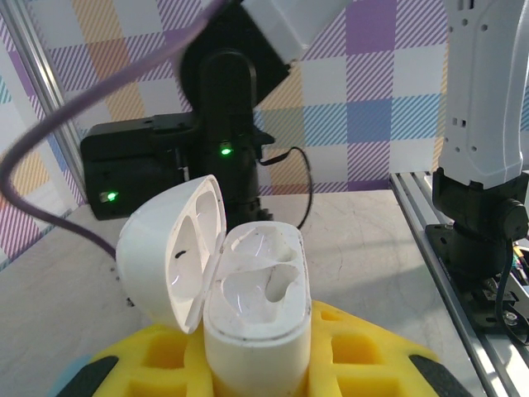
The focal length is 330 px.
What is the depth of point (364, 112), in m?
0.66
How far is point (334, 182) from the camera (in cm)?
73.8
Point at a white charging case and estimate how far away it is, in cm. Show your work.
Location: (256, 306)
Endpoints: (149, 200), (309, 359)
Apparent size = sqrt((309 - 149)**2 + (359 - 200)**2) = 226 px
Real size ~ 4.3 cm
Depth = focal length * real size / apparent size = 330 * 4.3 / 226 = 6.3 cm
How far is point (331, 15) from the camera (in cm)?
21.2
